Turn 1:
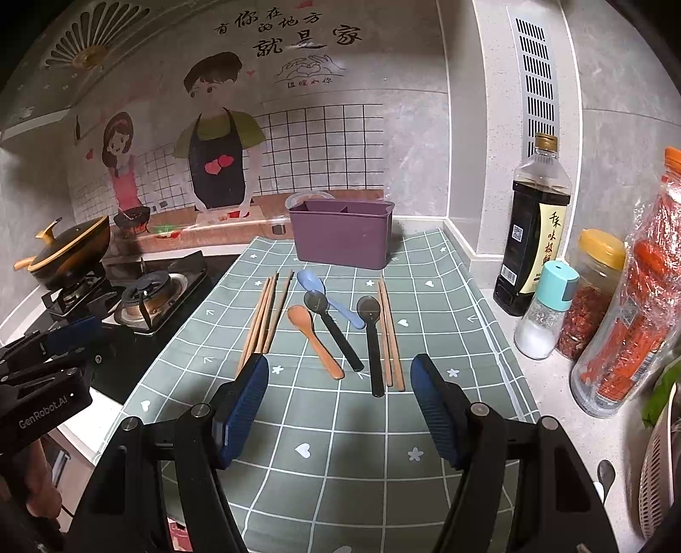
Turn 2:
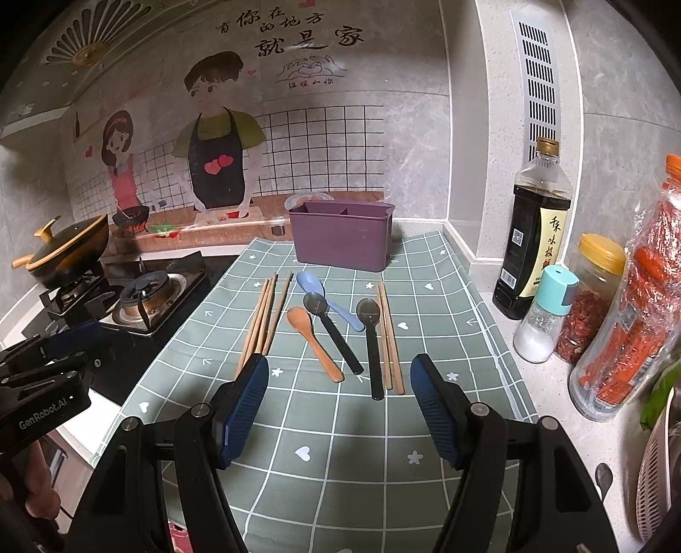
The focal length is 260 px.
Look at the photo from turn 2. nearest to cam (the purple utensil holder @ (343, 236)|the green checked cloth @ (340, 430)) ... green checked cloth
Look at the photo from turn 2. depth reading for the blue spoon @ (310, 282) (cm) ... 42.1
